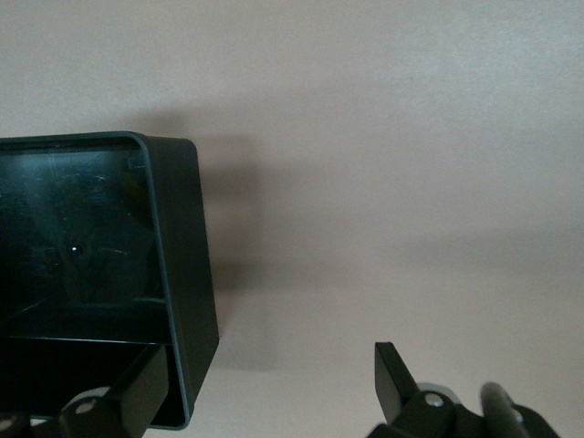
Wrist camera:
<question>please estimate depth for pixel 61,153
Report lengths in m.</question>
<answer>0.327 m</answer>
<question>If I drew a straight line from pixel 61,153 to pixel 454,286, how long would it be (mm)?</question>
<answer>387 mm</answer>
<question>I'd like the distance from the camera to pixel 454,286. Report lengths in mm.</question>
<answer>327 mm</answer>
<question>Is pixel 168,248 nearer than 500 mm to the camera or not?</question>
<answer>yes</answer>
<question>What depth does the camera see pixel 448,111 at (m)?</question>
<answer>0.288 m</answer>
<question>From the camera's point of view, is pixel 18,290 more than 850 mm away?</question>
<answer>no</answer>
